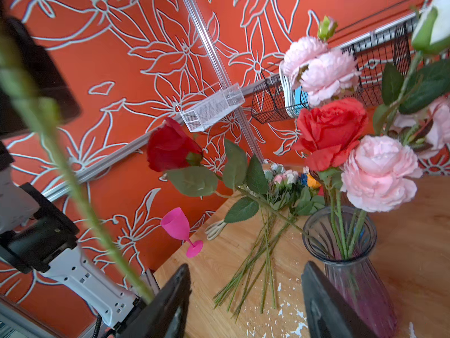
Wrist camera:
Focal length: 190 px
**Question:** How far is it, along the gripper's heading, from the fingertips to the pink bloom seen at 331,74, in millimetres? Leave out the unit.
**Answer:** 197

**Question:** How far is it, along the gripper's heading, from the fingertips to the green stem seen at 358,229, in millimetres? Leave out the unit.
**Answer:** 136

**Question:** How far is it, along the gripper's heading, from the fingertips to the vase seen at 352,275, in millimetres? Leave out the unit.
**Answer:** 111

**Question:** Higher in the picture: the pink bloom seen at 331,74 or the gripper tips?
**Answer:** the pink bloom seen at 331,74

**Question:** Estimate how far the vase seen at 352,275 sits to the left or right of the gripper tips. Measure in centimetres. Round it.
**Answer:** right 15

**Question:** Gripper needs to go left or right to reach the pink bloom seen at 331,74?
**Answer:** right

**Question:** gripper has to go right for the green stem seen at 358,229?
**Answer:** yes

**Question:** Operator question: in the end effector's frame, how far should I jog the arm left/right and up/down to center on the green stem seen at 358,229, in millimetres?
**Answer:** right 159, down 111

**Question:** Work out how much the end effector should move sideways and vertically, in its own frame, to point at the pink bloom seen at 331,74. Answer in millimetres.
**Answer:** right 109, up 74

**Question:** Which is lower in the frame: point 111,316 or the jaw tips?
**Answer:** point 111,316

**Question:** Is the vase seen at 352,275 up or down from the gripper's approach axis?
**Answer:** down

